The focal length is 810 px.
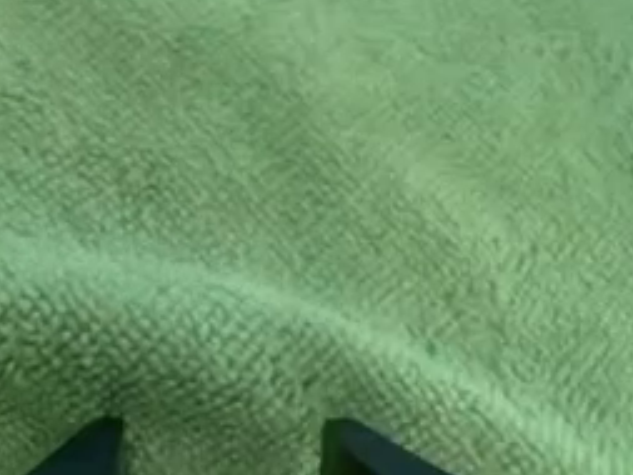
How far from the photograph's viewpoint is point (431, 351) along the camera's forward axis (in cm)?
12.2

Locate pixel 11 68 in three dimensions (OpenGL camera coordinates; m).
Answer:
(-0.046, 0.026, -0.118)

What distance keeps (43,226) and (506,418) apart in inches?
2.79

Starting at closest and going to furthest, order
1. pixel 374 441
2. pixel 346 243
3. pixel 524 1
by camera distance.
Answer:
pixel 374 441
pixel 346 243
pixel 524 1

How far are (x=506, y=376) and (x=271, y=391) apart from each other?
38 mm

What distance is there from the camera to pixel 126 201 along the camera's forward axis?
4.56 inches

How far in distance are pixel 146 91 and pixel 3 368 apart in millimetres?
50

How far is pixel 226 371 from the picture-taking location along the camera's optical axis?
105 millimetres

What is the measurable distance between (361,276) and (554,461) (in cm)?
3.7

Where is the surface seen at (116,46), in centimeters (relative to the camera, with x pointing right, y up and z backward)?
(-3.1, 3.0, -12.6)

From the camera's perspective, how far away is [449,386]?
11.9cm

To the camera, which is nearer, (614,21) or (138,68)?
(138,68)

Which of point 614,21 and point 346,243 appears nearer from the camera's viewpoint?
point 346,243

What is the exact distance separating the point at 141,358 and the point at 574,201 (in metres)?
0.081

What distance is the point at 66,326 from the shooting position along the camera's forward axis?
10.0cm

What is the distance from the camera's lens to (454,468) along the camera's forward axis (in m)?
0.113

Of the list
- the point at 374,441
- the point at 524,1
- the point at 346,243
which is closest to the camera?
the point at 374,441

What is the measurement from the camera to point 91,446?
8.9cm

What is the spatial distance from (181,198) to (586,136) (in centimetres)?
7.5

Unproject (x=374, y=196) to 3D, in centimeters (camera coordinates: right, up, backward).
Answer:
(0.8, 0.6, -13.1)

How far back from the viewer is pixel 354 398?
112mm

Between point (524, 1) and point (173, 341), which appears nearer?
point (173, 341)

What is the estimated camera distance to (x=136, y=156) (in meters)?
0.120
